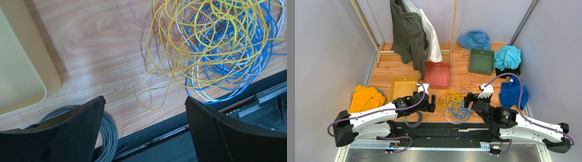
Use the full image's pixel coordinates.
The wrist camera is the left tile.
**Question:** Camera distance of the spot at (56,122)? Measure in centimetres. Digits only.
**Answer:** 8.1

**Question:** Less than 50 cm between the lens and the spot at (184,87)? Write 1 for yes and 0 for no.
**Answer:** 1

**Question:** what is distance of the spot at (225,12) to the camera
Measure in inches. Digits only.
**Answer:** 9.8

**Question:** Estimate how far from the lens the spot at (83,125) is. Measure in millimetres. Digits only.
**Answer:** 99

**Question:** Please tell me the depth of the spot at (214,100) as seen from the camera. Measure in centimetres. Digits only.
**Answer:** 27.5

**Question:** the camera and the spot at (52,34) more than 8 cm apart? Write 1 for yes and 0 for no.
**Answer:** 1

